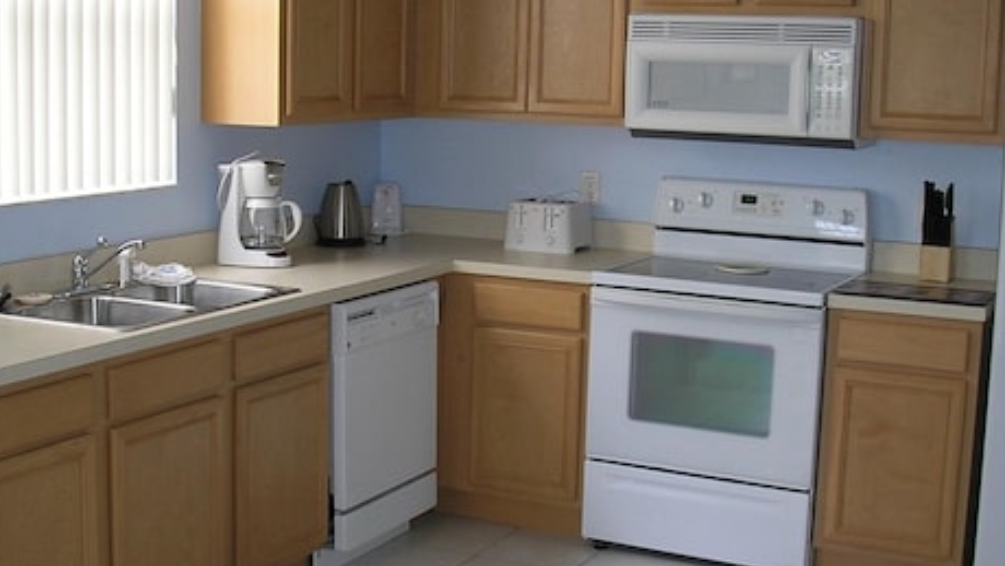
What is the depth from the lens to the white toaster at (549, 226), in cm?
545.7
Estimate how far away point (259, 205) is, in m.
4.953
